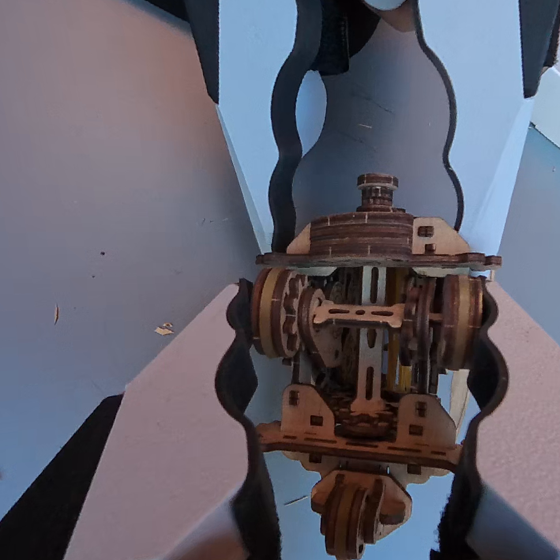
Operator: Would you say point (x=229, y=507) lies more than 17 cm from where the camera is?
Robot: no
Operator: Verify: point (x=152, y=4) has smaller depth from the camera than the model at pixel (x=366, y=342).
Robot: no
Operator: What's the 3D distance point (x=229, y=507) to the model at pixel (x=366, y=342)? Give it in cm. Number only.
Robot: 8.0
Operator: What distance is there between point (x=504, y=192) and point (x=534, y=364)? Give it in cm. Number only.
Robot: 6.3
Operator: Let me know the depth of point (x=288, y=122). Give it in cm. Number only.
Robot: 16.0
Operator: Depth reading at point (x=462, y=53)? Give it in cm. Number only.
Robot: 12.1
